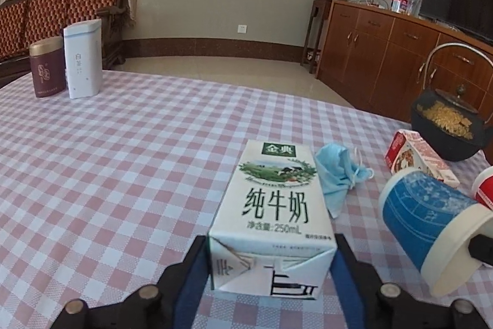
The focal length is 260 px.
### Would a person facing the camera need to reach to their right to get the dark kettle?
no

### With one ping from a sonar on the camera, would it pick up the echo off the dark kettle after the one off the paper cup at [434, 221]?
yes

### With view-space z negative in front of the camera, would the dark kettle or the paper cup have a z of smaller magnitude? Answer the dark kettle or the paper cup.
the paper cup

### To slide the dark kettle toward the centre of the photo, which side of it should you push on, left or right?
right

